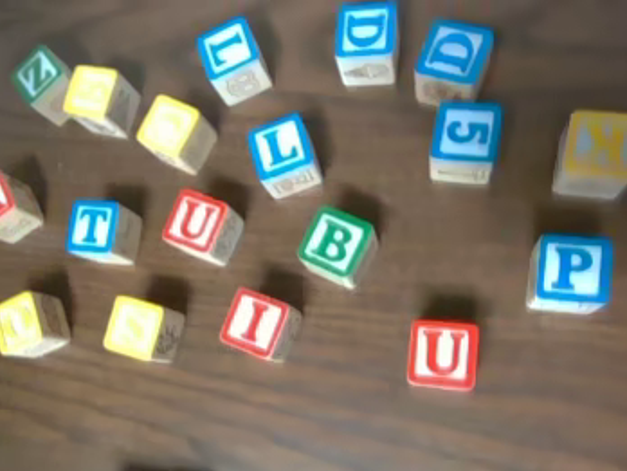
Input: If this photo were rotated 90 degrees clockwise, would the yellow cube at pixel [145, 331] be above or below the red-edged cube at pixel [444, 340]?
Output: Above
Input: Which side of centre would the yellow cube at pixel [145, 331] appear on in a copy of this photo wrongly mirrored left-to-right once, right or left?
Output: Right
